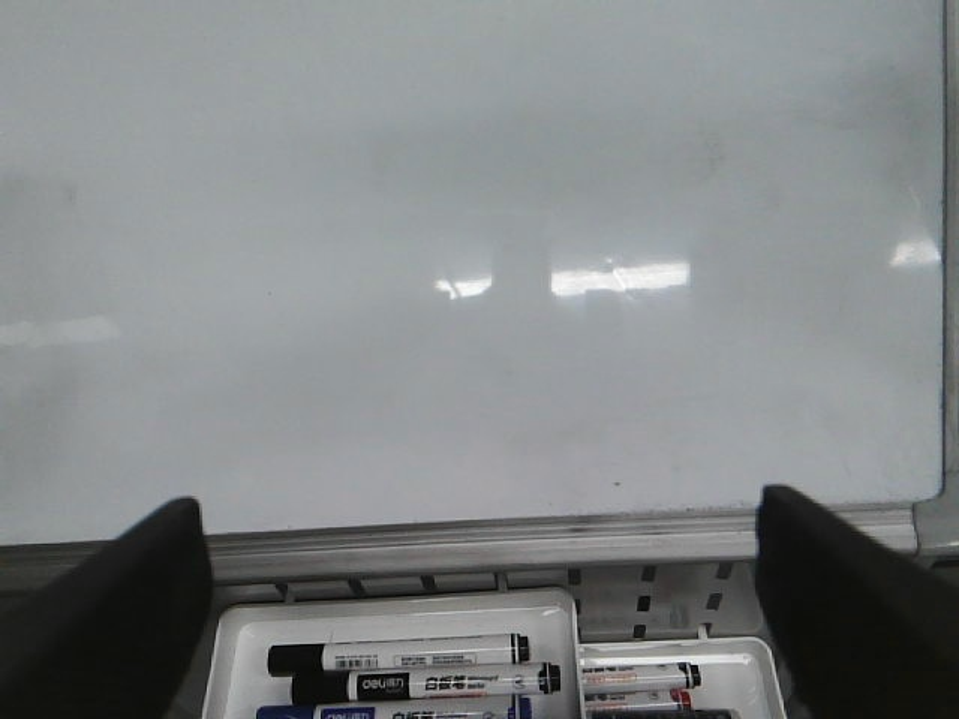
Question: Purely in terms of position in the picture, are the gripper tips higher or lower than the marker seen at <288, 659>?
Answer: The gripper tips are higher in the picture.

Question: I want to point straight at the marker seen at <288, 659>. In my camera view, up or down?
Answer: It has to go down to point at the marker seen at <288, 659>.

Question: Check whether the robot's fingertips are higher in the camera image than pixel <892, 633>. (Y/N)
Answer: Y.

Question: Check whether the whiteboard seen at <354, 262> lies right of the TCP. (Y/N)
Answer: N

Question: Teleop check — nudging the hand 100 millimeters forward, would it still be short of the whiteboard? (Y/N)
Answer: Y

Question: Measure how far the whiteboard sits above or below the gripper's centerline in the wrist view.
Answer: Jog 5 millimeters up.

